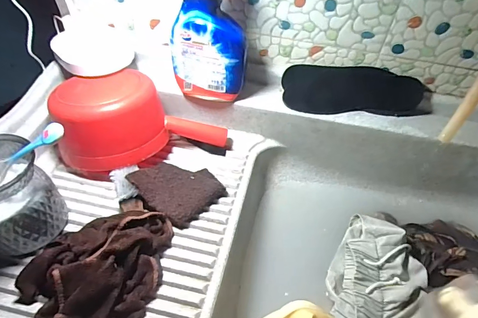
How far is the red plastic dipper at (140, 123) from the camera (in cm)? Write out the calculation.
Edges: (64, 162), (226, 128)
Real span ~ 27.5 cm
Apparent span = sqrt((226 - 64)**2 + (162 - 128)**2) = 166 px
Focal length ~ 330 px
Distance = focal length * real span / apparent span = 330 * 27.5 / 166 = 54.7 cm
